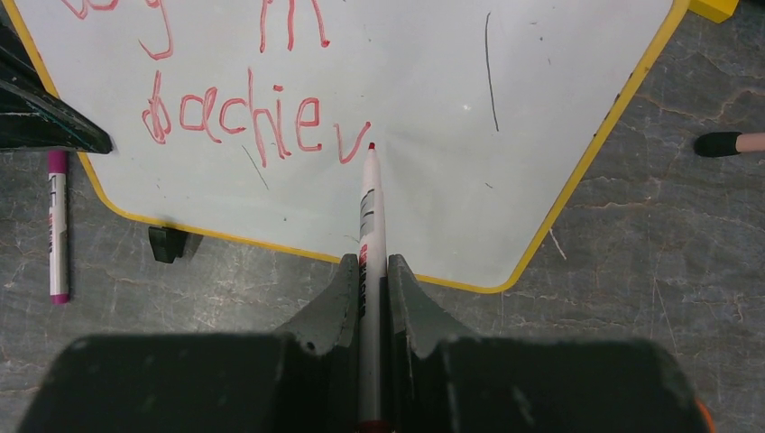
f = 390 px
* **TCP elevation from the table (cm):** 15.8
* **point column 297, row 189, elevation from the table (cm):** 6.4
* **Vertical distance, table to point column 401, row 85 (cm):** 12.5
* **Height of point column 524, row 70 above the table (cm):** 13.9
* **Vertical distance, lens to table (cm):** 30.8
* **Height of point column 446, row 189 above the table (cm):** 8.3
